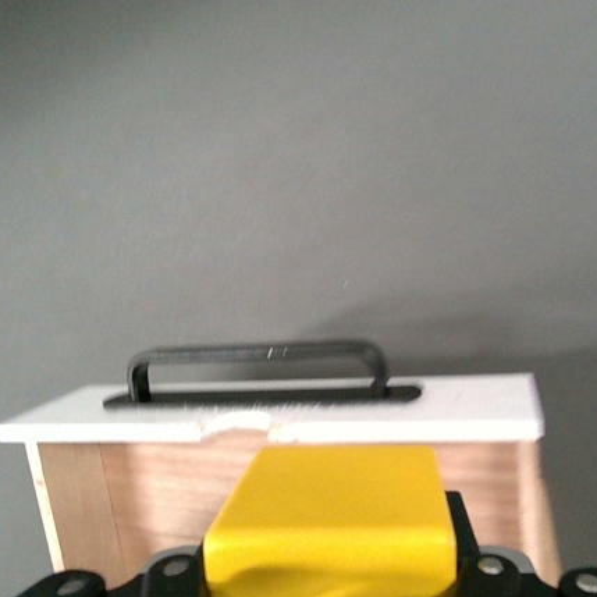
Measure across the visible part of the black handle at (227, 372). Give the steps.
True span ≈ 15.9 cm
Opposite edges: (126, 374), (386, 370)
Span in pixels = sqrt((386 - 126)^2 + (374 - 370)^2) = 260 px
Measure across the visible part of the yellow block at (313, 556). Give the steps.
True span ≈ 4.9 cm
Opposite edges: (205, 556), (455, 556)
Span in pixels = 455 - 205 = 250 px
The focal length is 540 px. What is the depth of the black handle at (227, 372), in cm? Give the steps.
Depth = focal length * true span / span in pixels = 540 * 15.9 / 260 = 33.0 cm
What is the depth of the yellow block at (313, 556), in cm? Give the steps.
Depth = focal length * true span / span in pixels = 540 * 4.9 / 250 = 10.6 cm
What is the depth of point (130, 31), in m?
0.42
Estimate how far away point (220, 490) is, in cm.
37.0
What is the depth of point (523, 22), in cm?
37.5
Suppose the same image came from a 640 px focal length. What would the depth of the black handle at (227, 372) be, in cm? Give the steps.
Depth = focal length * true span / span in pixels = 640 * 15.9 / 260 = 39.1 cm
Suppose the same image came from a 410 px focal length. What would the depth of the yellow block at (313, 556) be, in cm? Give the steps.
Depth = focal length * true span / span in pixels = 410 * 4.9 / 250 = 8.0 cm
